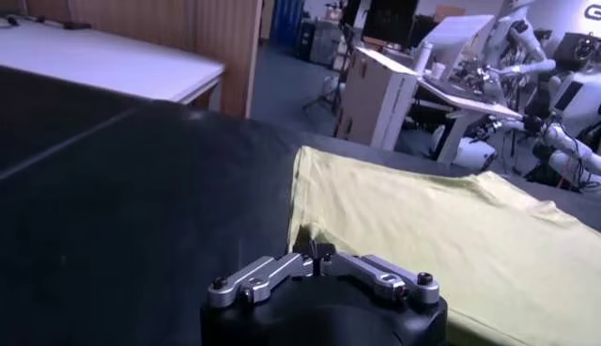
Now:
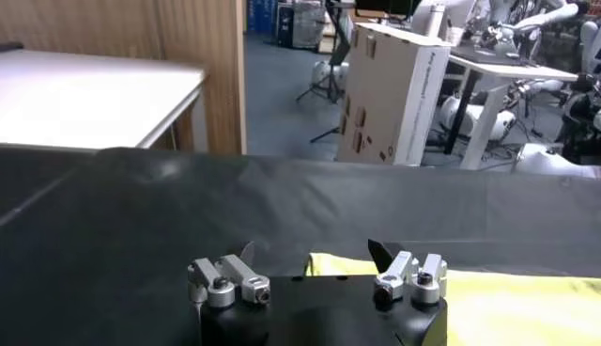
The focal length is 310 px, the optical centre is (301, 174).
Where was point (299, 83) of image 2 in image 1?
[308, 93]
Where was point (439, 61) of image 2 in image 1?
[407, 86]
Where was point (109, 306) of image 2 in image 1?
[163, 158]
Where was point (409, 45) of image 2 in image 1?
[386, 70]
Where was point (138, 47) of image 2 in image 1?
[175, 39]
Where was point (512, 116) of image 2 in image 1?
[493, 150]
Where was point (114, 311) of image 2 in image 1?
[166, 161]
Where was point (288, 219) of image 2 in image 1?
[258, 148]
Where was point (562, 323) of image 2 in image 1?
[378, 204]
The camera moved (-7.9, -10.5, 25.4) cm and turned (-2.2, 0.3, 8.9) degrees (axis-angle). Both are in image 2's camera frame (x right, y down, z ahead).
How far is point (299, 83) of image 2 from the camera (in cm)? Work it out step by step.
Match in image 1: (308, 93)
Lens distortion: small
Without the rotation = (308, 93) rotated by (2.2, -0.3, -8.9) degrees = (293, 80)
Parallax in x = 293 - 299 = -6 px, too small to triangulate
Depth by eye ≈ 371.2 cm
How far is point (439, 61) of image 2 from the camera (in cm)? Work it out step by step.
Match in image 1: (407, 86)
Lens distortion: small
Without the rotation = (407, 86) rotated by (2.2, -0.3, -8.9) degrees = (391, 58)
Parallax in x = 391 - 439 = -48 px
Pixels from centre = 391 - 301 = 90 px
Depth = (focal length · move right - pixels from centre · move ahead) / parallax = (310 · (-7.9) - 90 · 25.4) / (-48) = (-2449 - 2286) / (-48) = -4735 / (-48) = 98.6 cm
